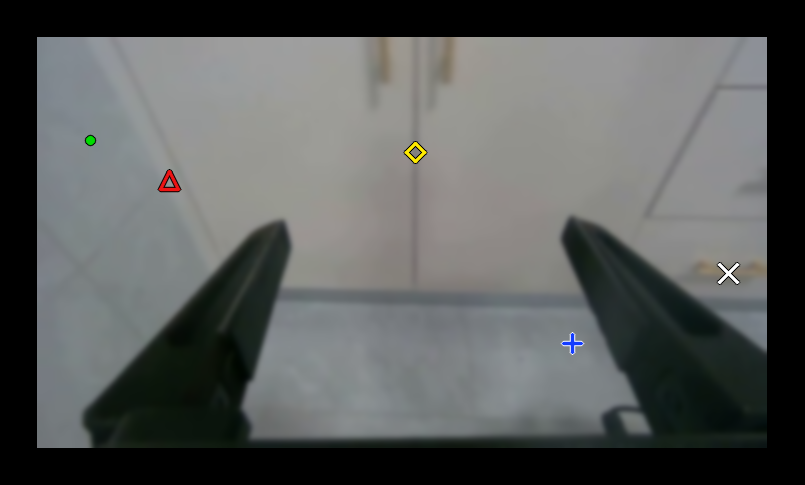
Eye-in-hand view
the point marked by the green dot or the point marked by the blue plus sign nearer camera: the point marked by the green dot
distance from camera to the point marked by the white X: 65cm
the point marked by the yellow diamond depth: 52cm
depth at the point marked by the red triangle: 57cm
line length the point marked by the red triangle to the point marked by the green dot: 12cm
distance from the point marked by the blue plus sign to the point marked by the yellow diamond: 51cm
